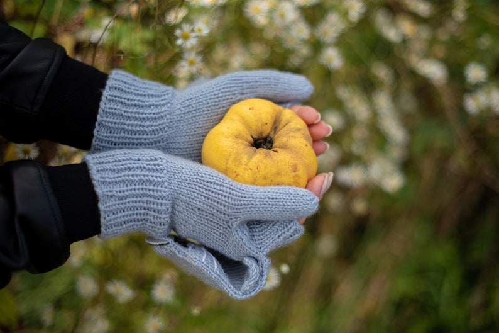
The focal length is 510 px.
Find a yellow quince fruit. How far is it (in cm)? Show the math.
Pixel: (261, 145)
Edge pixels: (206, 136), (315, 156)
Size in pixels = √((315 − 206)² + (156 − 136)²) = 111 px
Real size ≈ 9.0 cm
Distance from the camera = focal length × real size / size in pixels = 510 × 9.0 / 111 = 41.4 cm
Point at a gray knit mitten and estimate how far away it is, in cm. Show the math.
Pixel: (197, 215)
Edge pixels: (90, 174), (286, 243)
Size in pixels = √((286 − 90)² + (243 − 174)²) = 208 px
Real size ≈ 16.5 cm
Distance from the camera = focal length × real size / size in pixels = 510 × 16.5 / 208 = 40.5 cm
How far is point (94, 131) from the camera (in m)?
0.417
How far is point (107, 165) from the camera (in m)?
0.397
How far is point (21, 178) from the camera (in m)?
0.356
